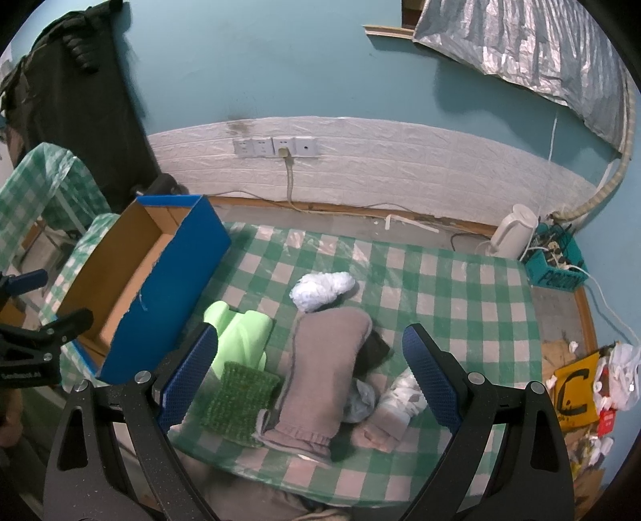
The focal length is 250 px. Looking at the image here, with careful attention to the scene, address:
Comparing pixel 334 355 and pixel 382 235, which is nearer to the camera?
pixel 334 355

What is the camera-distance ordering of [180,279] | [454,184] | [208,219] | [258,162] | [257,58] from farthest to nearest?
[258,162]
[454,184]
[257,58]
[208,219]
[180,279]

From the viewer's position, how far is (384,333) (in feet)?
1.106

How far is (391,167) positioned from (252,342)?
761 millimetres

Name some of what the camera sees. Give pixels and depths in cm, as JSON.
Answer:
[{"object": "balled white plastic bag", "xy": [322, 290], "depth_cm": 34.0}, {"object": "crumpled patterned white cloth", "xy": [400, 405], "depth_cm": 23.5}, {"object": "folded pale green cloth", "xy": [240, 336], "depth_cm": 31.8}, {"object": "green-and-white checked table", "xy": [460, 289], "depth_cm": 35.7}, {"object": "long grey fabric mitt", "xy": [324, 368], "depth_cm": 24.8}]

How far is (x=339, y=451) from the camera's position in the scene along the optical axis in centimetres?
22.9

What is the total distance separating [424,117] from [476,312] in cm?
62.2

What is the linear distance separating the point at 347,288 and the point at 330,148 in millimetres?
637

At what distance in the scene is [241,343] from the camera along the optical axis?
31.4cm

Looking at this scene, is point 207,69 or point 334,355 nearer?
point 334,355

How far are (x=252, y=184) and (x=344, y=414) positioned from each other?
98.0cm

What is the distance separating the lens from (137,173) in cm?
91.6

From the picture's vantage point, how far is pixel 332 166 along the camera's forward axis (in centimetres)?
87.6

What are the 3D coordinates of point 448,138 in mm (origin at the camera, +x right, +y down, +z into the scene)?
(460, -400, 657)

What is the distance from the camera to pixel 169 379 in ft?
0.221

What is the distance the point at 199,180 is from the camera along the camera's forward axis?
3.507ft

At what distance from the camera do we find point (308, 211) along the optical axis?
104.7 cm

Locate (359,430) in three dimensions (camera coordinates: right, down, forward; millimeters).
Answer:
(61, 210, 247)
